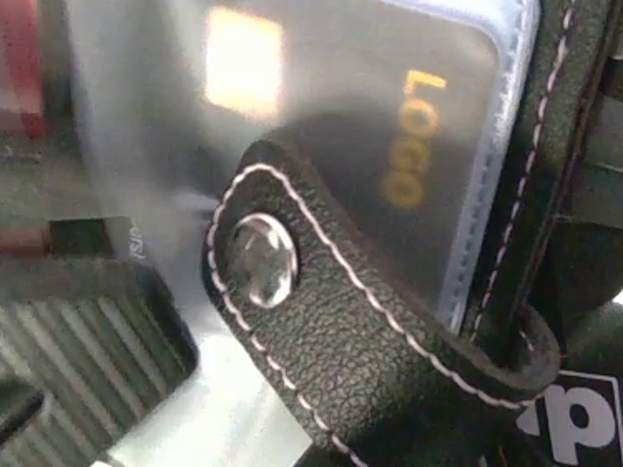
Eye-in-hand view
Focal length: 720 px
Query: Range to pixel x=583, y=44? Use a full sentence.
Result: The distance between the camera and pixel x=583, y=44 comes out to 6.5 centimetres.
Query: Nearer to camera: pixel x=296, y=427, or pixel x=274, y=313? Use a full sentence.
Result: Of pixel x=296, y=427 and pixel x=274, y=313, the shallower in depth is pixel x=274, y=313.
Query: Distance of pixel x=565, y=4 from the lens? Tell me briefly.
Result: Pixel x=565, y=4 has a depth from the camera of 6.5 centimetres.
